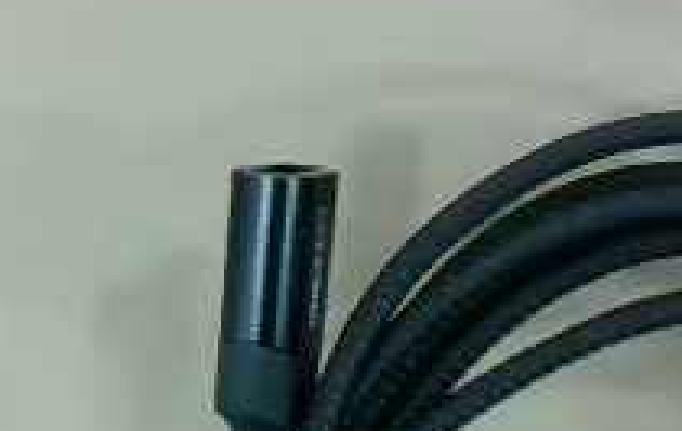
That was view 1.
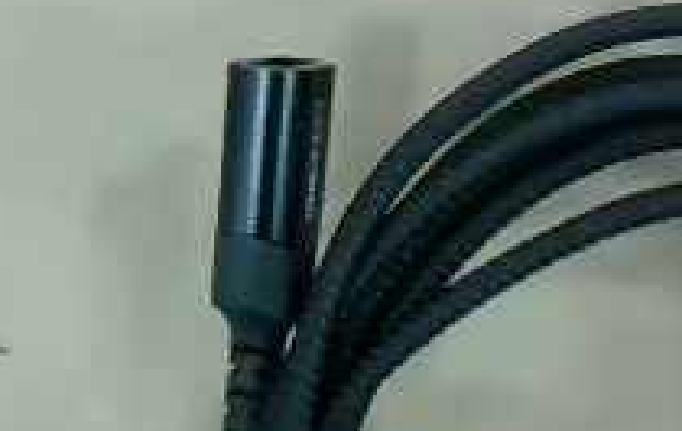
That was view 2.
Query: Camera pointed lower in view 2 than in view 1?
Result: yes
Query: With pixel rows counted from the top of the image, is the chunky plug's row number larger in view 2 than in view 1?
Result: no
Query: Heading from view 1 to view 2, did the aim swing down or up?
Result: down
